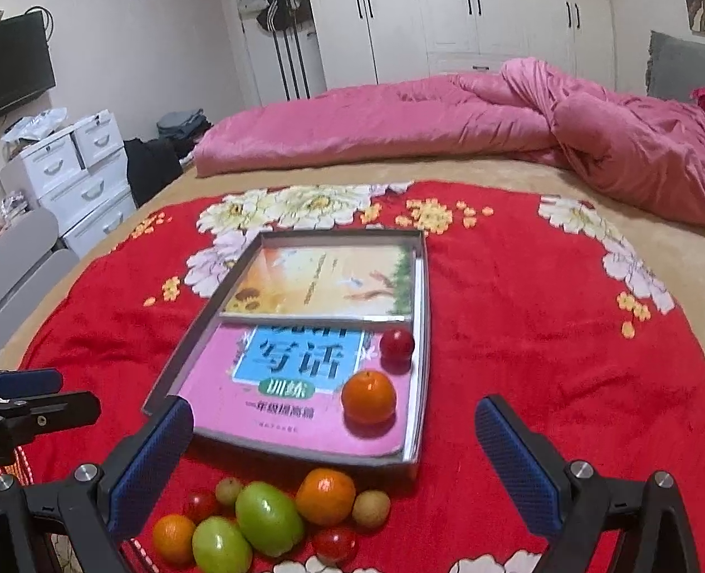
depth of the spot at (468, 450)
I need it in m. It's 0.217 m away.
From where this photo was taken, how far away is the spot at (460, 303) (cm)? It's roughly 34.0 cm from the lens.
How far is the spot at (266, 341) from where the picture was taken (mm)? Around 332 mm.
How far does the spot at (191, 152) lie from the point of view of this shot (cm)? It's roughly 171.5 cm from the lens.
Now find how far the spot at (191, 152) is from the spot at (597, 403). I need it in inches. I'd say 81.5 in.
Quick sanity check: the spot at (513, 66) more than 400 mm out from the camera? yes
